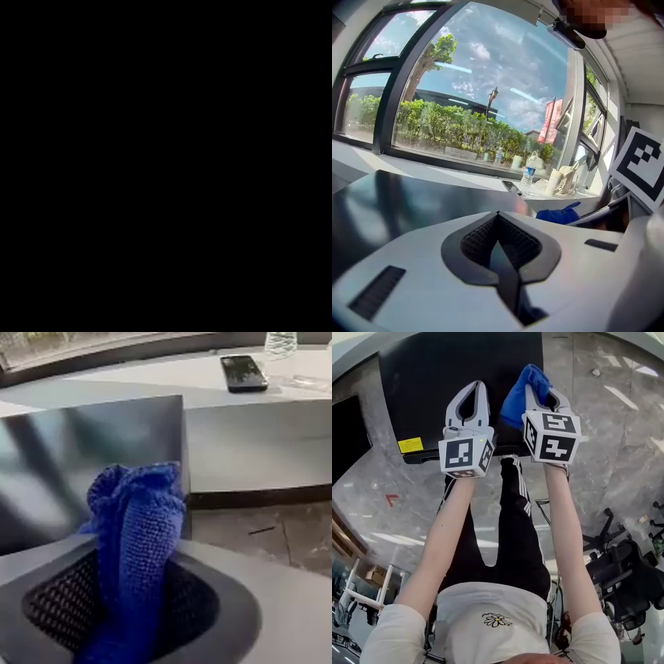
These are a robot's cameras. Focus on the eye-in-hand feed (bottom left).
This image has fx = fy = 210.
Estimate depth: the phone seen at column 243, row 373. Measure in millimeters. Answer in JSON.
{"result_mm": 398}
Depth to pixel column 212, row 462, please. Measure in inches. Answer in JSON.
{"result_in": 19.3}
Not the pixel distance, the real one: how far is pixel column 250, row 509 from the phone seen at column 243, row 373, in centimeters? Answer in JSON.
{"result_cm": 40.9}
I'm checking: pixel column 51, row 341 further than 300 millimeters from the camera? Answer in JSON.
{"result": true}
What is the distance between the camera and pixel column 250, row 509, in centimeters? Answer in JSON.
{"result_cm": 66.9}
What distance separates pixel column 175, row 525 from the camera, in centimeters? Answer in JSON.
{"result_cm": 8.6}
